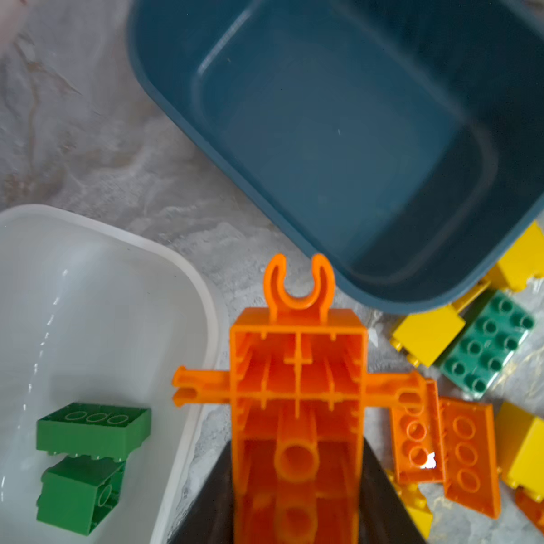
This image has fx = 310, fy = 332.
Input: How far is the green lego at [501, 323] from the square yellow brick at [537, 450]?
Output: 7.2 cm
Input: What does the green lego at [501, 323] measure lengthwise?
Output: 6.2 cm
